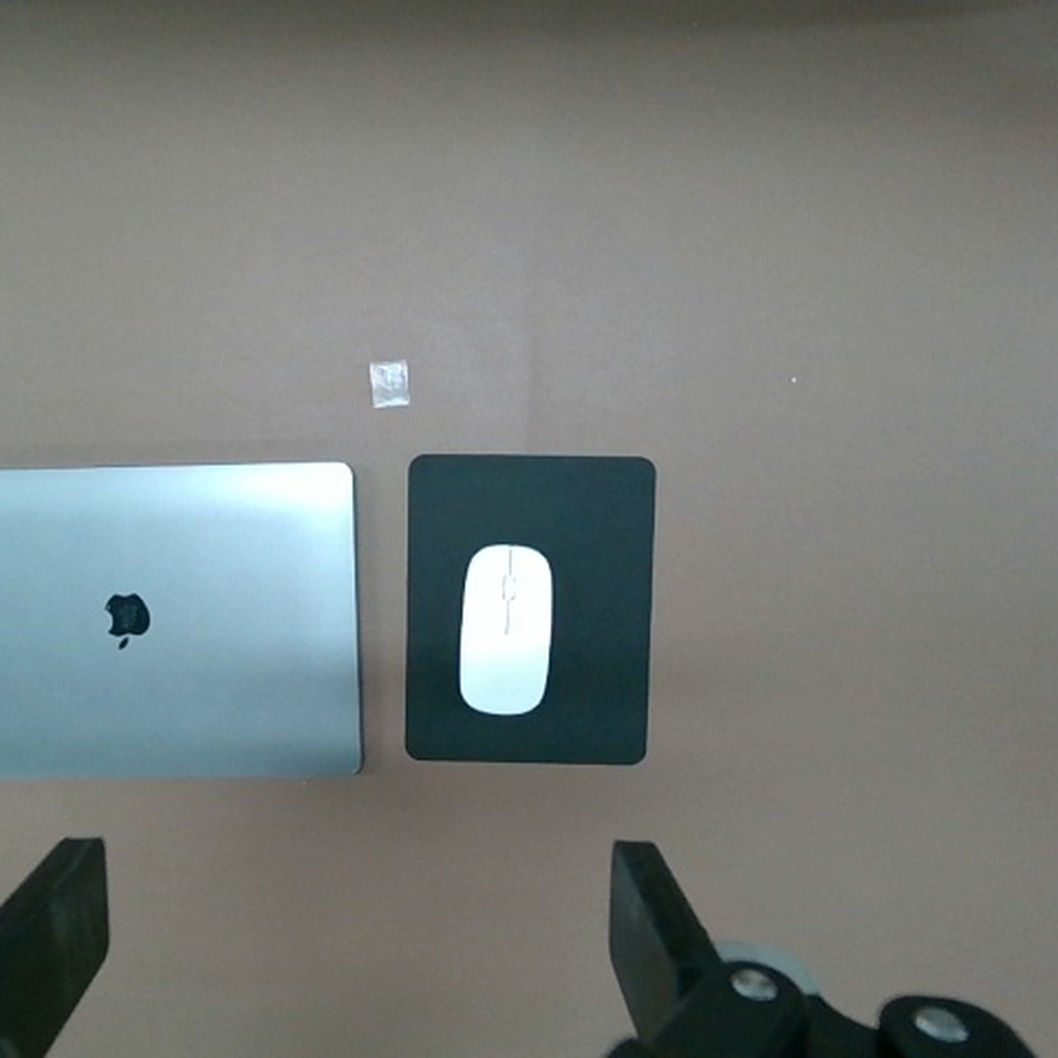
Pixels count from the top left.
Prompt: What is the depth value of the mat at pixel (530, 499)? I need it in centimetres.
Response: Approximately 56.9 cm

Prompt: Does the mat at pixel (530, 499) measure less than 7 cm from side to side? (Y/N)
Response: N

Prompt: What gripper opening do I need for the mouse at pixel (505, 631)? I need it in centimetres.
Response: Approximately 5.9 cm

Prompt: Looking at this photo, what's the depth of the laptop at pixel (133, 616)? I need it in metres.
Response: Approximately 0.578 m

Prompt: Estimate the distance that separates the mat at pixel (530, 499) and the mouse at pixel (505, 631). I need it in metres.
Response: Approximately 0.090 m

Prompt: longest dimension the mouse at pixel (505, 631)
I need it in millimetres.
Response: Approximately 115 mm

